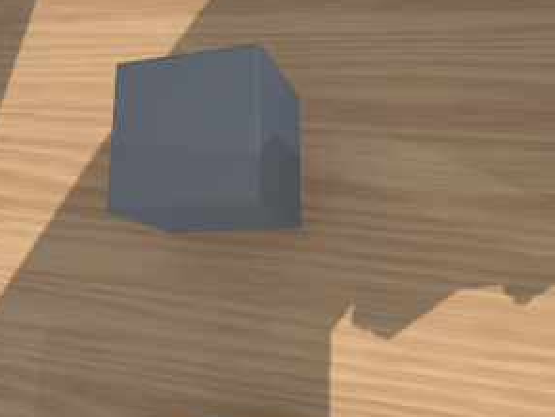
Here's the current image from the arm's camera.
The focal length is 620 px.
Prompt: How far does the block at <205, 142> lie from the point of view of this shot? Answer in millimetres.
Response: 167 mm

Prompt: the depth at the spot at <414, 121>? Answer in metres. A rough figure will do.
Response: 0.20 m

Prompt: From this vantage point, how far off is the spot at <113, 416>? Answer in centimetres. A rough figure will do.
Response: 21 cm

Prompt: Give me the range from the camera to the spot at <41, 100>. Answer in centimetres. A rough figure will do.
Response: 24 cm

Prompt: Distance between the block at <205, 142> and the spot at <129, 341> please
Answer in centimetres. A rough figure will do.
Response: 8 cm

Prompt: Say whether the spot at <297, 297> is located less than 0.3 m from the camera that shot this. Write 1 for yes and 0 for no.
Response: 1

